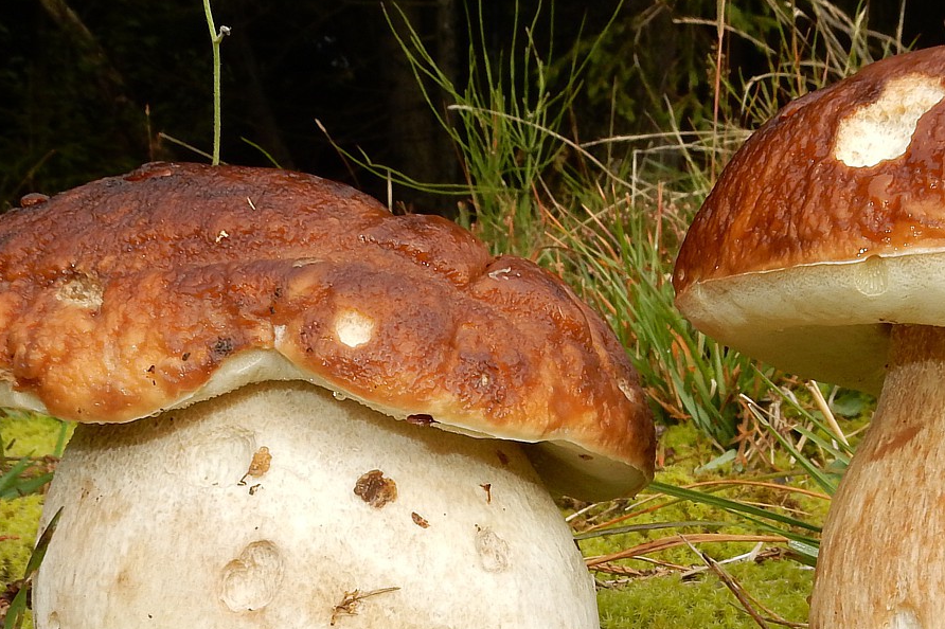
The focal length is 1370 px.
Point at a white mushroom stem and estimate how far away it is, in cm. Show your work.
Location: (315, 578)
Edges: (52, 545), (595, 612)
Apparent size = √((595 − 52)² + (612 − 545)²) = 547 px
Real size ≈ 10.2 cm
Distance from the camera = focal length × real size ÷ apparent size = 1370 × 10.2 ÷ 547 = 25.5 cm
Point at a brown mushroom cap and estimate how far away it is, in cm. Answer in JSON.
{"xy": [273, 317], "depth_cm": 23.8}
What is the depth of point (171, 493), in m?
0.26
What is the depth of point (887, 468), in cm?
27.1
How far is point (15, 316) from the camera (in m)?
0.24
